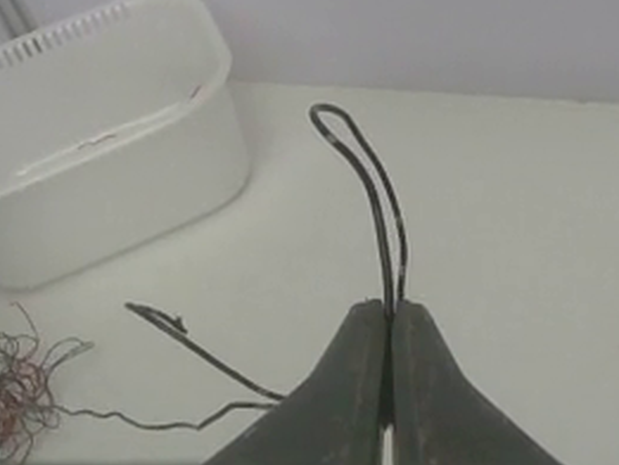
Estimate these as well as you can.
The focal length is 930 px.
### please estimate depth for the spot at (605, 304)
76.0 centimeters

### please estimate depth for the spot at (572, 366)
72.7 centimeters

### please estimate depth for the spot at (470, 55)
98.3 centimeters

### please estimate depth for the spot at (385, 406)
9.5 centimeters

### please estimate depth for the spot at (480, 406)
9.5 centimeters

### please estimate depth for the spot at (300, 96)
111.0 centimeters

